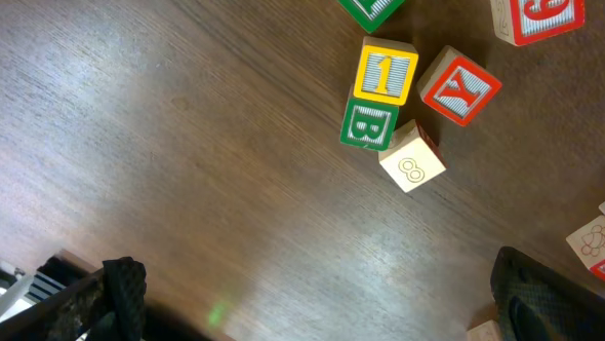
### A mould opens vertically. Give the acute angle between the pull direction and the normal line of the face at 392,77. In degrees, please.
2

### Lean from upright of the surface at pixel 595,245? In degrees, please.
8

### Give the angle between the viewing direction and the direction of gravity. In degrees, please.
32

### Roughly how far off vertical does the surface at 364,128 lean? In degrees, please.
88

